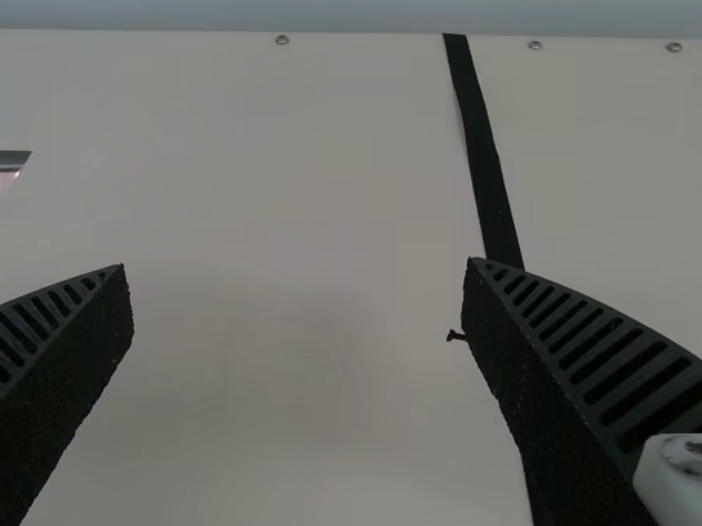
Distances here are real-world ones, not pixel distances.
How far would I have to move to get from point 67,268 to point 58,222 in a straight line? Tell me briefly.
Around 4.8cm, point to point.
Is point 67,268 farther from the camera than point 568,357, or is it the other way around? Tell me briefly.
Point 67,268 is the farther one.
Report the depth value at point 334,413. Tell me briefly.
27.4cm.
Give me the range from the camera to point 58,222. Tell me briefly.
The camera is 35.8cm from point 58,222.
